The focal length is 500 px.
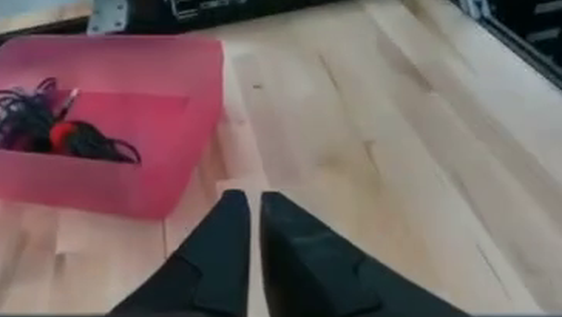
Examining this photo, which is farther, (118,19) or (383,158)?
(118,19)

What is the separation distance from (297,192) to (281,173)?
25 millimetres

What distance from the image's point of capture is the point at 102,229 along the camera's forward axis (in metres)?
0.391

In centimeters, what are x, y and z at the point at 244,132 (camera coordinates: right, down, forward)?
(-3.5, -2.5, 47.1)

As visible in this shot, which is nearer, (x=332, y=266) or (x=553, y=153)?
(x=332, y=266)

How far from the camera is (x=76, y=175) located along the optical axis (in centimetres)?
36.0

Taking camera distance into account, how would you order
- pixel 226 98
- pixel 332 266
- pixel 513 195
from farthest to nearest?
pixel 226 98 > pixel 513 195 > pixel 332 266

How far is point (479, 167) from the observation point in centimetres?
41.5

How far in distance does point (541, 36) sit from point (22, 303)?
75.1cm

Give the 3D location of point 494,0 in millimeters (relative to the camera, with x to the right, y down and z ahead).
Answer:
(286, -215, 709)

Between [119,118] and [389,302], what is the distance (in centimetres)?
47.5

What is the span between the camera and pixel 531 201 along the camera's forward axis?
1.268ft

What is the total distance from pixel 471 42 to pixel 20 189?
469 millimetres

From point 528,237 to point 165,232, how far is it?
0.254m

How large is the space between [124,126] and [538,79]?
1.299 ft

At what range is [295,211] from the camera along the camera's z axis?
0.316 feet

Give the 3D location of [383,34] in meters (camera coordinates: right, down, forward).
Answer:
(0.114, -0.140, 0.579)

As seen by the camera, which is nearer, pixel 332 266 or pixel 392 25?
pixel 332 266

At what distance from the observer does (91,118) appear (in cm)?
50.3

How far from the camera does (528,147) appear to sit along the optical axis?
42.7cm

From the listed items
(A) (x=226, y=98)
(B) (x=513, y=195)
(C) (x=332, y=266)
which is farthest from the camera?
(A) (x=226, y=98)

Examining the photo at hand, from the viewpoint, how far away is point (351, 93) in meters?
0.503

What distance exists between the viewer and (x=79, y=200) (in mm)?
389
